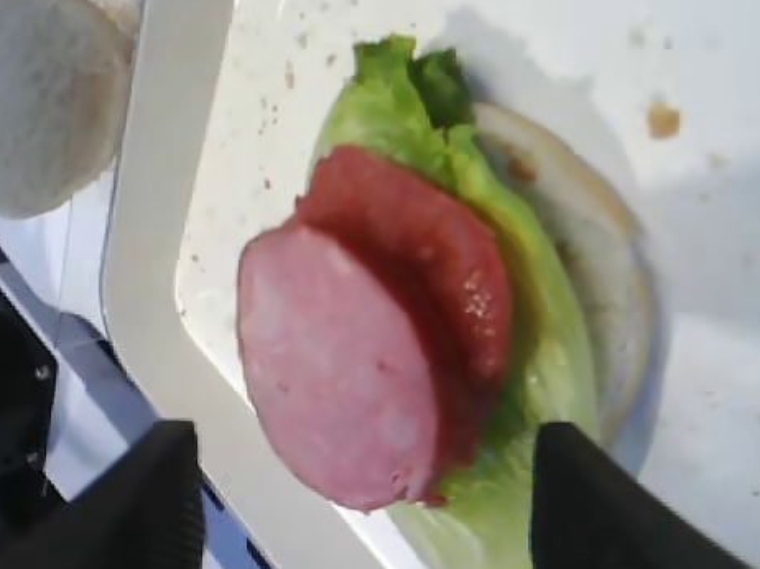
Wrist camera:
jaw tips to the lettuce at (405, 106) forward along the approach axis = 64 mm
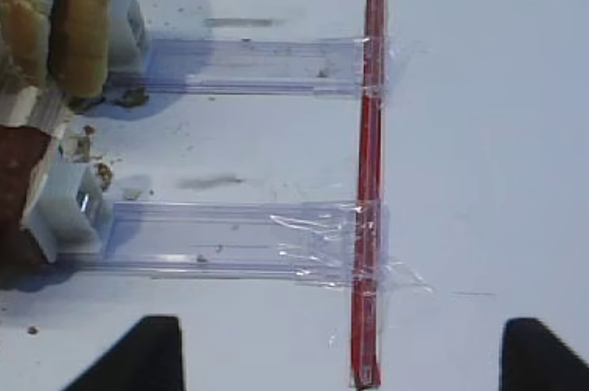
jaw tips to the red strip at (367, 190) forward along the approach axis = 229 mm
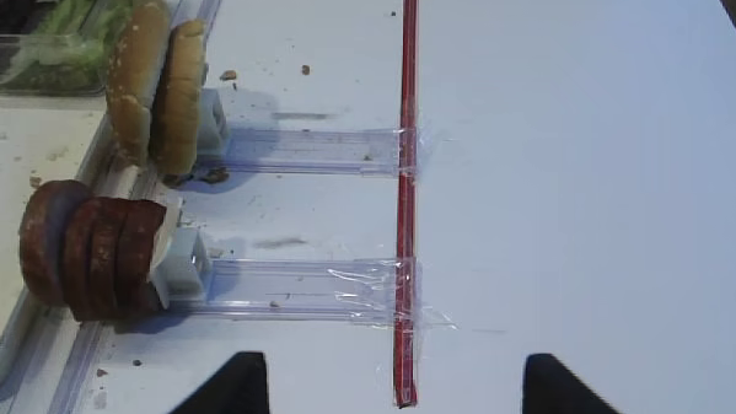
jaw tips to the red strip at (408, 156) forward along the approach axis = 295 mm
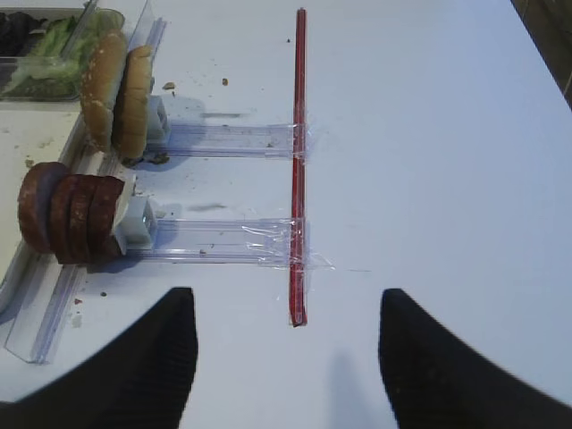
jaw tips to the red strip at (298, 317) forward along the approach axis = 153 mm
